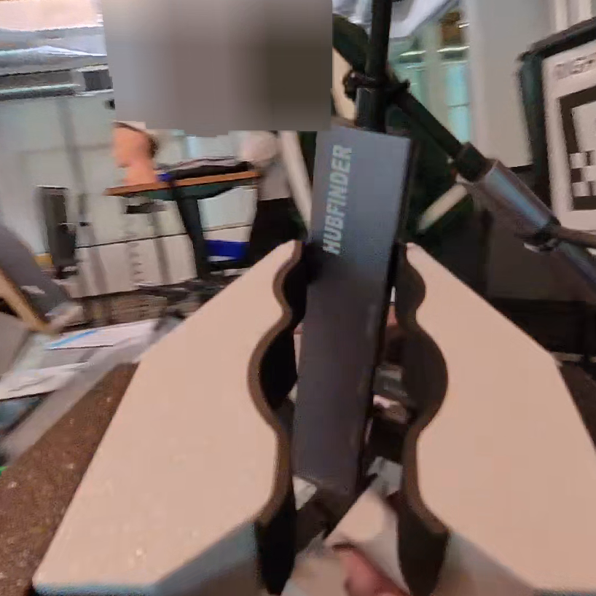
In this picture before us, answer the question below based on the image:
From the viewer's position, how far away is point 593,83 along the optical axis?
0.694 meters

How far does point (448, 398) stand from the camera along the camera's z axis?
0.087 meters

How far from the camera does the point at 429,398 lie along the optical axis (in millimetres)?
102

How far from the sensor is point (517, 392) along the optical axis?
0.286ft

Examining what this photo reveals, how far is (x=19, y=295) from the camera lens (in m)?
1.195

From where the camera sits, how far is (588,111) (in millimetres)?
712

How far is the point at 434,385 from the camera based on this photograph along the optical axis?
3.68 inches

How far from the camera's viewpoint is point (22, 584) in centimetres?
6.6
